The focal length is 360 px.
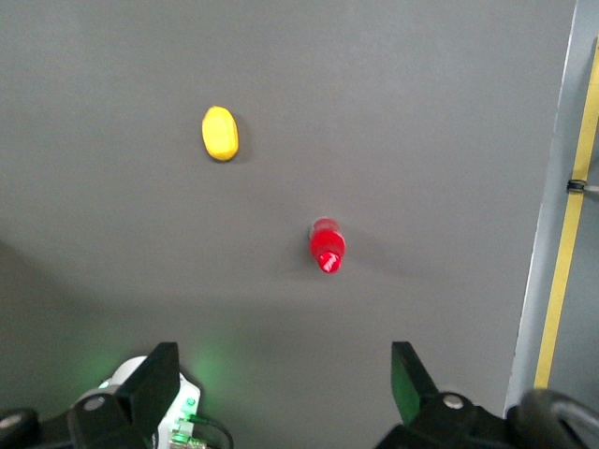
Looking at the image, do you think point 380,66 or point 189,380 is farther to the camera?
point 189,380

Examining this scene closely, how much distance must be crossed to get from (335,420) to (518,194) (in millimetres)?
529

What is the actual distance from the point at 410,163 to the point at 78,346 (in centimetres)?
68.2

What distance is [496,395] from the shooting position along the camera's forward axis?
0.674m

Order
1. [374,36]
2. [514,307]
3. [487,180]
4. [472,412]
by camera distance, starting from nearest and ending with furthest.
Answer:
[472,412], [374,36], [487,180], [514,307]

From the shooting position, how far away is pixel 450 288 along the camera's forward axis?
63.6cm

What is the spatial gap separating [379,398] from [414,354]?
62.4cm

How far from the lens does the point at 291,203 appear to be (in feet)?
2.004

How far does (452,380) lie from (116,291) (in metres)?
0.637

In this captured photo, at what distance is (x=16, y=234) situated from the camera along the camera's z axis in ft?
2.049

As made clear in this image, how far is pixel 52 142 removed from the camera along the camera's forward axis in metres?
0.596

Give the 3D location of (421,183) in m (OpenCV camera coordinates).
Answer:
(0.196, -0.069, 0.603)

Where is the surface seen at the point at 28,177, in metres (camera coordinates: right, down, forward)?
(-0.468, -0.081, 0.606)

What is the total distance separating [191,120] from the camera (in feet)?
1.927

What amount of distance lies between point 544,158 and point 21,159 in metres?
0.875

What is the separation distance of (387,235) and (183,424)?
0.502m

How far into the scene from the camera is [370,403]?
67.8 cm

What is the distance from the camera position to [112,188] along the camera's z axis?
1.996 feet

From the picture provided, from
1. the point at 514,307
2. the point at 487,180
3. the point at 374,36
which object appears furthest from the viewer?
the point at 514,307

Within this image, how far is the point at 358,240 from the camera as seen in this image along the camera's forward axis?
2.039 ft

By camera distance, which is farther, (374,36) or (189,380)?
(189,380)

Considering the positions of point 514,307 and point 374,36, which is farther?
point 514,307

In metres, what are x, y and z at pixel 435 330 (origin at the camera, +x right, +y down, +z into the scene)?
(0.238, 0.192, 0.651)
